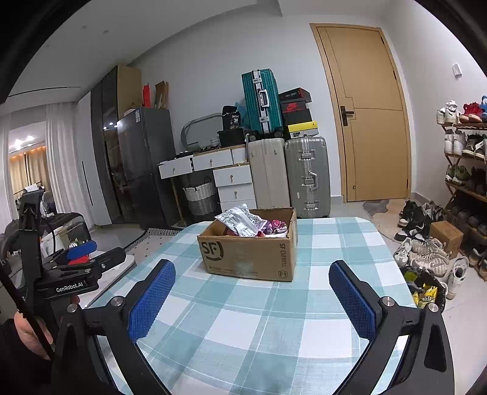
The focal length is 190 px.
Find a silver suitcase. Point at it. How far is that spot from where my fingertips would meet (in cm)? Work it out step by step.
Where the fingertips would meet: pixel (254, 262), depth ≈ 12.9 cm
Silver suitcase: pixel (306, 155), depth ≈ 148.3 cm
Ahead = object depth - fingertip depth = 148.3 - 12.9 = 135.4 cm
Right of the fingertips ≈ 45.1 cm
Down from the fingertips ≈ -49.6 cm
Distance = √(ahead² + right² + down²) = √(135.4² + 45.1² + (-49.6)²) = 151.1 cm
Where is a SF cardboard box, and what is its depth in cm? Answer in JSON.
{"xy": [261, 258], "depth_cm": 36.2}
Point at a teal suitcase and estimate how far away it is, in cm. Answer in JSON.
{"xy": [259, 83], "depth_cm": 140.5}
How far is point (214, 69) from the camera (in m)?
1.792
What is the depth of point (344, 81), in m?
1.624
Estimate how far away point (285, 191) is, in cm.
165.7
